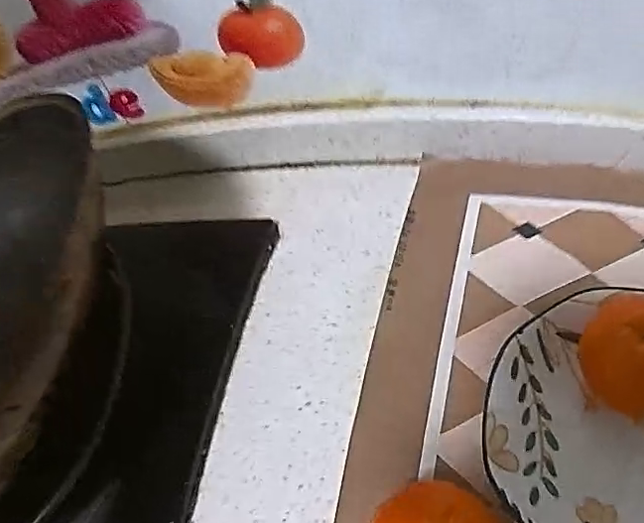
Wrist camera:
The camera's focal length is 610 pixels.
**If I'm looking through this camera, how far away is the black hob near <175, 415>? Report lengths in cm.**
Its depth is about 36.4 centimeters.

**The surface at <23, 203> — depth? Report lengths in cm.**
Maybe 39.4 centimeters.

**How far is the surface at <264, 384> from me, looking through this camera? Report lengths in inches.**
The depth is 14.3 inches.

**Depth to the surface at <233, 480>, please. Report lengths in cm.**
33.3 centimeters from the camera.

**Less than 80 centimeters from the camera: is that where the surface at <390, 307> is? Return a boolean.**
True

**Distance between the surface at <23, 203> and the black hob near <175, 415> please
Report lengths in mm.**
I'd say 186 millimeters.

